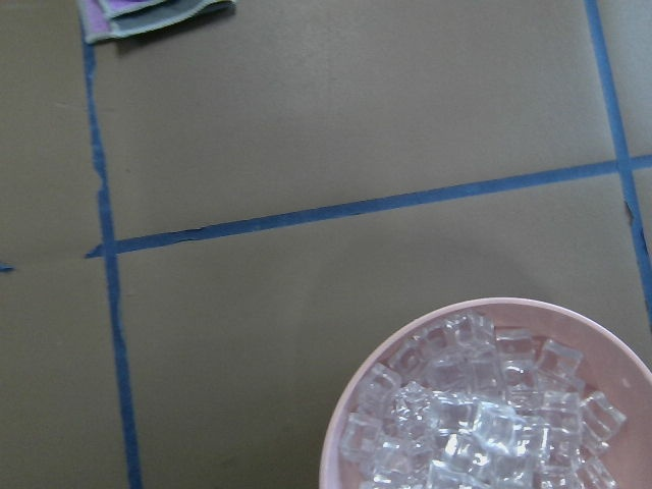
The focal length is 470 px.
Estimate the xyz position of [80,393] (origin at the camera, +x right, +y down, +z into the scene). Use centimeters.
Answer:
(-18.5, 11.4, 35.4)

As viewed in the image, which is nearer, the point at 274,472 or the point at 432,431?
the point at 432,431

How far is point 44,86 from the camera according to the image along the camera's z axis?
371 mm

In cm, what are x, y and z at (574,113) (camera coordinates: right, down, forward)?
(19.5, -10.3, 37.3)

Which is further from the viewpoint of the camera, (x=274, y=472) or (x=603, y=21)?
(x=603, y=21)

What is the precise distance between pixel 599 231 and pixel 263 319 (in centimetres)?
26.9

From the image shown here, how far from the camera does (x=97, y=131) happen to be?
368mm

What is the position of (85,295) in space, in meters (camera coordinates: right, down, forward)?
(-0.185, 0.040, 0.359)

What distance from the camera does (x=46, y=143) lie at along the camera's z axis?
0.368 m

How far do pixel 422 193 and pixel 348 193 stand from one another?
5.7cm

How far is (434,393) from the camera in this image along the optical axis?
0.996 feet

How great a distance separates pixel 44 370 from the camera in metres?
0.355

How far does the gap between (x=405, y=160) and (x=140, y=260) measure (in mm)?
220

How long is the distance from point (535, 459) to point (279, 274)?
21.1 centimetres

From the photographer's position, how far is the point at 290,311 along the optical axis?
1.180 feet

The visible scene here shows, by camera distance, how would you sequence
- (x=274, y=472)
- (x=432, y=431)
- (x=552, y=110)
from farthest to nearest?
(x=552, y=110), (x=274, y=472), (x=432, y=431)

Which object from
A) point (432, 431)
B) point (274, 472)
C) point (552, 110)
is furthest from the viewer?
point (552, 110)

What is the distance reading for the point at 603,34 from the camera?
0.378 m

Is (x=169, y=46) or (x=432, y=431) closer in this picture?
(x=432, y=431)

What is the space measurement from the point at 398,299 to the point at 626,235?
18.4 centimetres

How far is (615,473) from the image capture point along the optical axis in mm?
299

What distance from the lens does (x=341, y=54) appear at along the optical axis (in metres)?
0.375

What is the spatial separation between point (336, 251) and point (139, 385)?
18.0 centimetres
